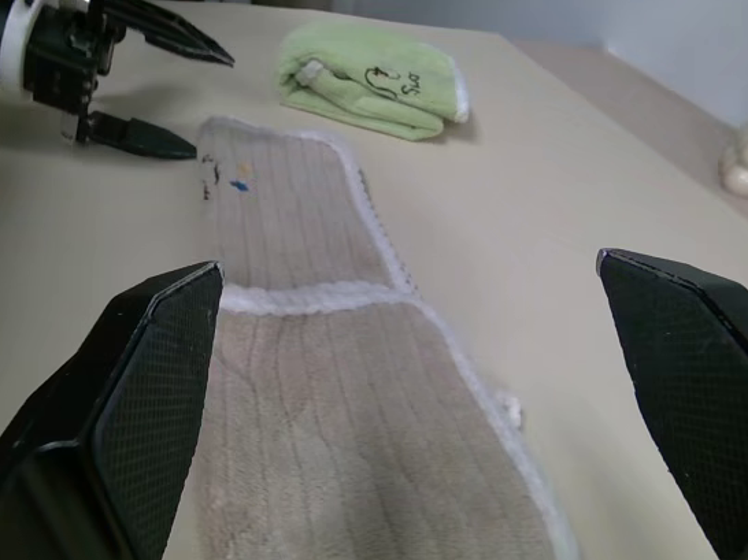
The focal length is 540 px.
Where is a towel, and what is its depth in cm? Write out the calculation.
Pixel: (362, 75)
Edge pixels: (281, 53), (469, 104)
Size in pixels = sqrt((469 - 281)^2 + (104 - 53)^2) = 195 px
Physical size: about 16.5 cm
Depth = focal length * physical size / size in pixels = 540 * 16.5 / 195 = 45.7 cm
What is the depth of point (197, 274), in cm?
8.9
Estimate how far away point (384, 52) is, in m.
0.494
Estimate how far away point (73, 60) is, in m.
0.299
